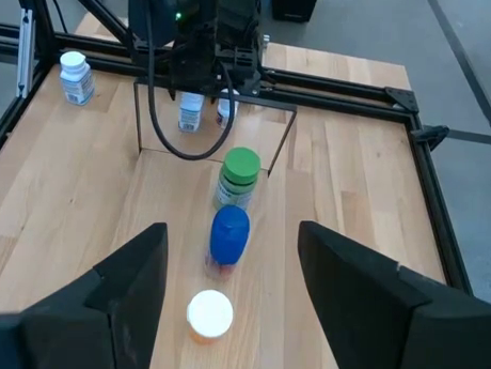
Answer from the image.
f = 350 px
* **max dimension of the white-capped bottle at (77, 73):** 0.090 m
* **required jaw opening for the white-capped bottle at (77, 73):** 0.053 m
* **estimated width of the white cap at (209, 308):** 0.045 m
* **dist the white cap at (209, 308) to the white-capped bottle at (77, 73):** 0.453 m
